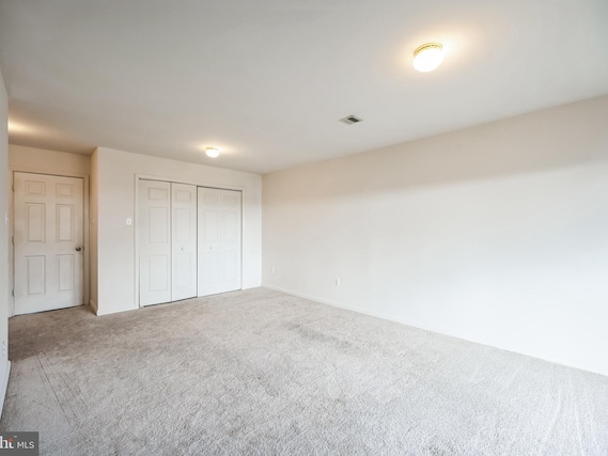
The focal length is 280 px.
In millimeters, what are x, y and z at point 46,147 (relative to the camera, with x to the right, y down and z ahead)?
(-3909, -1218, 4261)

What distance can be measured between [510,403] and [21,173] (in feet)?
21.2

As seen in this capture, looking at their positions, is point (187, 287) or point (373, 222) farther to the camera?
point (187, 287)

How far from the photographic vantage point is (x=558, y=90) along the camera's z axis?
7.84 ft

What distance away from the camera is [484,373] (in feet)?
8.23

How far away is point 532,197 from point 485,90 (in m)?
1.25

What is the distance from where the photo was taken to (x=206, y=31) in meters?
1.71

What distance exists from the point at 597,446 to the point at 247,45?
11.0ft

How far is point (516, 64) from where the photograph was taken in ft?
6.63

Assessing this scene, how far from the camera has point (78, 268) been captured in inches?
182

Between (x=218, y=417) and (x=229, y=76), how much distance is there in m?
2.53

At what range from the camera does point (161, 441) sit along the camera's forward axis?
1.71 m

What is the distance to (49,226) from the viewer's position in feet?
14.3

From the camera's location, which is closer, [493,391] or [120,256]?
[493,391]

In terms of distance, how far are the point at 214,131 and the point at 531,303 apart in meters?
4.05

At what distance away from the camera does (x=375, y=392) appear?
222cm

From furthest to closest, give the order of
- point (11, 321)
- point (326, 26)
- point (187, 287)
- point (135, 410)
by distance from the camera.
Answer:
point (187, 287) → point (11, 321) → point (135, 410) → point (326, 26)

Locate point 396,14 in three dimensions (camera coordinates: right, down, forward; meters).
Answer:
(0.52, -1.20, 1.56)

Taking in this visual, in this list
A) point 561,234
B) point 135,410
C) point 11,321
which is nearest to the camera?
point 135,410

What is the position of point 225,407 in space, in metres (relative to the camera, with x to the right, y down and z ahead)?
(-0.57, 1.31, 2.03)

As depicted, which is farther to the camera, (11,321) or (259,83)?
(11,321)

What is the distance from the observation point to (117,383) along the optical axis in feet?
7.61

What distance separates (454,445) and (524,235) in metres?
2.22
